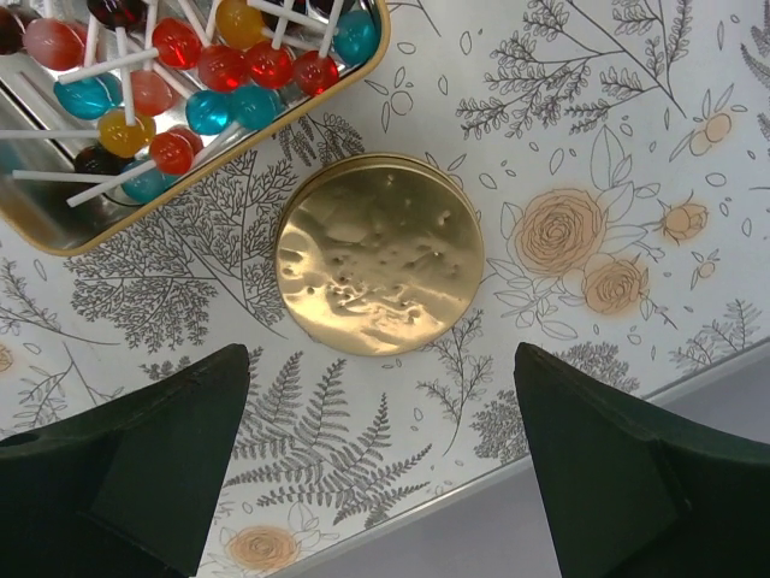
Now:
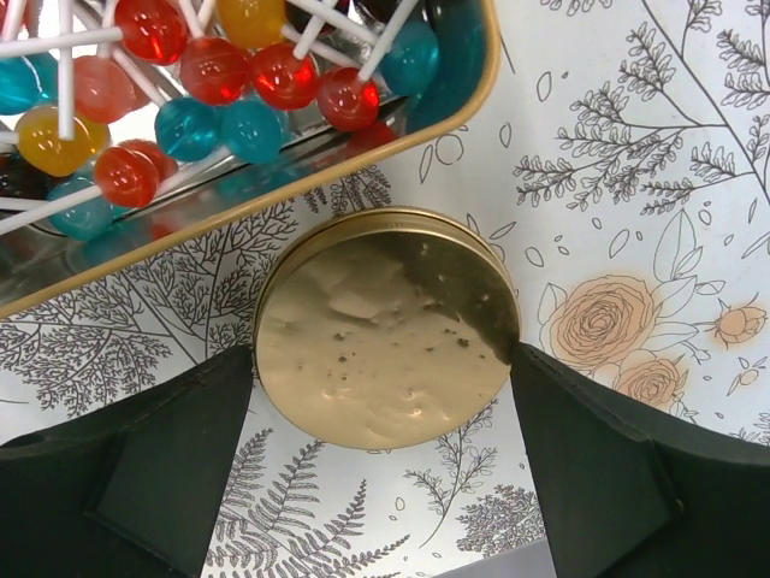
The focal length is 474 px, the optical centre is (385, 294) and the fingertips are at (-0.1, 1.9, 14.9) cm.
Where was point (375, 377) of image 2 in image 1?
[373, 292]
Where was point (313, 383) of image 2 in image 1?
[325, 303]
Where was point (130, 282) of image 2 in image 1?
[182, 238]
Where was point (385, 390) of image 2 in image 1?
[382, 303]
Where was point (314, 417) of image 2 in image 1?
[332, 332]
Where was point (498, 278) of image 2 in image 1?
[454, 197]
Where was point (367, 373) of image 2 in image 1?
[365, 290]
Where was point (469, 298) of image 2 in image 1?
[434, 217]
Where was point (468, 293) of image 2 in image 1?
[432, 212]
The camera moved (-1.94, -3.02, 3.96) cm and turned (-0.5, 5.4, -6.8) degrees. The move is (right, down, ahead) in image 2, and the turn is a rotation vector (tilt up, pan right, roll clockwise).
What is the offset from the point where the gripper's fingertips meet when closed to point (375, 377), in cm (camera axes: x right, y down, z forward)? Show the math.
In image 1: (373, 292)
Lens distortion: small
Corrected for the turn = (373, 292) rotated by (0.5, -5.4, 6.8) degrees = (329, 284)
Parallax in y = 284 - 377 = -93 px
Pixels from centre = 284 - 294 = -10 px
Depth = (focal length × move down - pixels from centre × move ahead) / parallax = (474 × (-3.02) - (-10) × 3.96) / (-93) = (-1431.48 - (-39.6)) / (-93) = -1391.88 / (-93) = 15.0 cm
Right of the camera = (x - centre x) × depth / focal length = (375 - 385) × 15.0 / 474 = -0.3 cm
Down from the camera = (y - centre y) × depth / focal length = (377 - 294) × 15.0 / 474 = 2.6 cm
Offset = (right, down, depth) - fingertips = (-0.3, 2.6, 15.0) - (-0.1, 1.9, 14.9) = (-0.2, 0.7, 0.1) cm
Between the fingers? yes
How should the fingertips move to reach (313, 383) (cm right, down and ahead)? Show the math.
In image 1: (325, 303)
Lens distortion: small
Corrected for the turn = (325, 303) rotated by (0.5, -5.4, 6.8) degrees = (279, 289)
Parallax in y = 289 - 383 = -94 px
Pixels from centre = 289 - 294 = -5 px
Depth = (focal length × move down - pixels from centre × move ahead) / parallax = (474 × (-3.02) - (-5) × 3.96) / (-94) = (-1431.48 - (-19.8)) / (-94) = -1411.68 / (-94) = 15.0 cm
Right of the camera = (x - centre x) × depth / focal length = (313 - 385) × 15.0 / 474 = -2.3 cm
Down from the camera = (y - centre y) × depth / focal length = (383 - 294) × 15.0 / 474 = 2.8 cm
Offset = (right, down, depth) - fingertips = (-2.3, 2.8, 15.0) - (-0.1, 1.9, 14.9) = (-2.2, 0.9, 0.1) cm
Between the fingers? maybe
